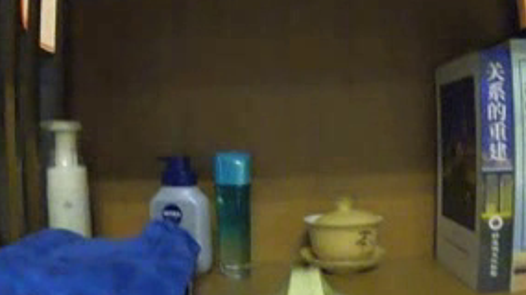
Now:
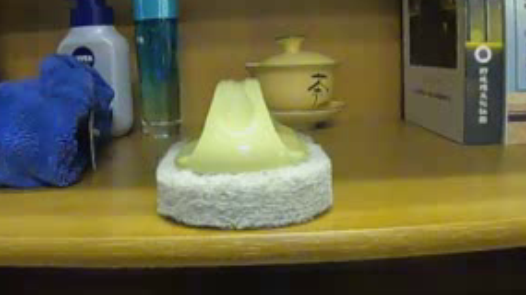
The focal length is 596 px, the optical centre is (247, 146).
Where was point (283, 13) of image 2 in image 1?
[337, 173]
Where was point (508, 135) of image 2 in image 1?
[513, 284]
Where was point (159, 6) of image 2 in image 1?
[237, 174]
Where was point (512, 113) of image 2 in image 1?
[517, 267]
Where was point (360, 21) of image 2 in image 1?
[402, 178]
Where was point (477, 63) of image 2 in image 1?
[490, 230]
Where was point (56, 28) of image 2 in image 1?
[146, 180]
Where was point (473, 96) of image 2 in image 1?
[486, 255]
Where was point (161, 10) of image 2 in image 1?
[238, 177]
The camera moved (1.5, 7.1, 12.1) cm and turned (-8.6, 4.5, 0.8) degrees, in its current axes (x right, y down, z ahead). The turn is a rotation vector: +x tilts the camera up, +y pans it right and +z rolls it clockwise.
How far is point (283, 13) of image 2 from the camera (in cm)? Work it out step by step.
Same point in image 1: (337, 173)
Lens distortion: too large to triangulate
Depth ≈ 57.3 cm
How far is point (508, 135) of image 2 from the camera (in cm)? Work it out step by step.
Same point in image 1: (513, 284)
Lens distortion: too large to triangulate
Depth ≈ 40.5 cm
